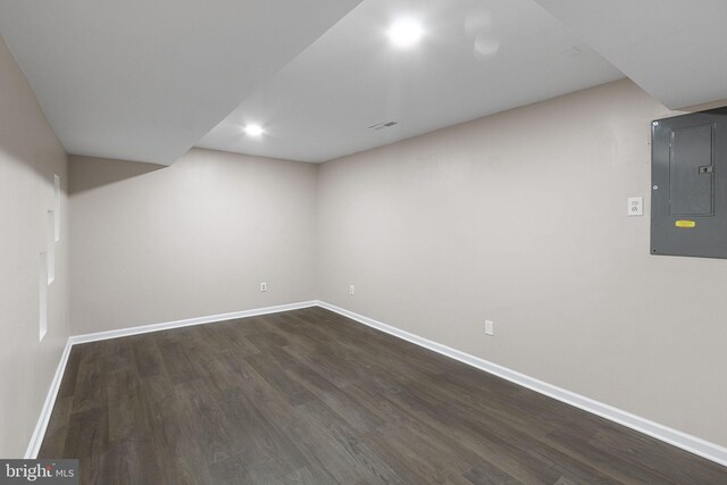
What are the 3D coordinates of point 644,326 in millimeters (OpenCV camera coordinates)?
(1853, 554, 2227)

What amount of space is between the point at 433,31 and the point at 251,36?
0.91 metres

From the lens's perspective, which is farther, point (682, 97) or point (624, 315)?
point (624, 315)

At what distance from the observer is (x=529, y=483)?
1782mm

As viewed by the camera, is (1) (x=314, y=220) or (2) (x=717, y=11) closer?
(2) (x=717, y=11)

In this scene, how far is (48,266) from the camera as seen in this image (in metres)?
2.79

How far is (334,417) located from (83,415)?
5.88 feet

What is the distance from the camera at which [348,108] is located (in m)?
2.89

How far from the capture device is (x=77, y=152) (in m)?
3.74

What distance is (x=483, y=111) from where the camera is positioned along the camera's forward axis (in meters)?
2.95

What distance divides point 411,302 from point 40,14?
3.55m

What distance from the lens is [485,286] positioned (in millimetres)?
3150

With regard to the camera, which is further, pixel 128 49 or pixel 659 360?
pixel 659 360

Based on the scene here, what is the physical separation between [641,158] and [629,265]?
27.9 inches

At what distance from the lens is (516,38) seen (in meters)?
1.79

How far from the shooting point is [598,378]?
243cm

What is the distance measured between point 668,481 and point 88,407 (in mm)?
3745

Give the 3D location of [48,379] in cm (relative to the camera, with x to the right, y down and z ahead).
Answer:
(-234, 102, 251)

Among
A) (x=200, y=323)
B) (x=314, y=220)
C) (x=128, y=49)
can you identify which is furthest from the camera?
(x=314, y=220)

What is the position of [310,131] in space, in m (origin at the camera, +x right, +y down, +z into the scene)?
(-0.56, -1.18, 3.58)

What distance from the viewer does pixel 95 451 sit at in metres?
2.03

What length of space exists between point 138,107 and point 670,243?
3.61 meters

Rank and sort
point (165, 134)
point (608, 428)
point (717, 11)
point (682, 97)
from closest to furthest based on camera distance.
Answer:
point (717, 11) → point (682, 97) → point (608, 428) → point (165, 134)
